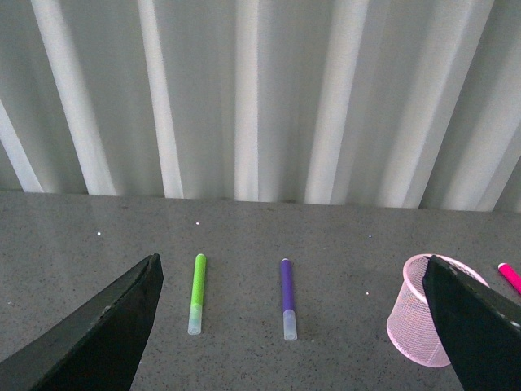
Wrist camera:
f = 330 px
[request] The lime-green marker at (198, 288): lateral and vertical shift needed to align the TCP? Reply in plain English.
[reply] The lateral and vertical move bringing the gripper in line with the lime-green marker at (198, 288) is 94mm left and 259mm down.
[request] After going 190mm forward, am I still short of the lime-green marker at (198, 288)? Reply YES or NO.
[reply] YES.
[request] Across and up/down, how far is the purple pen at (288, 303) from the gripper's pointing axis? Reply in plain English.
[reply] In gripper coordinates, pointing the fingers straight at the purple pen at (288, 303) calls for a shift of 29mm right and 266mm down.
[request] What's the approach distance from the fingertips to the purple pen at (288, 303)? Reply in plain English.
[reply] The along-axis distance from the fingertips to the purple pen at (288, 303) works out to 229mm.
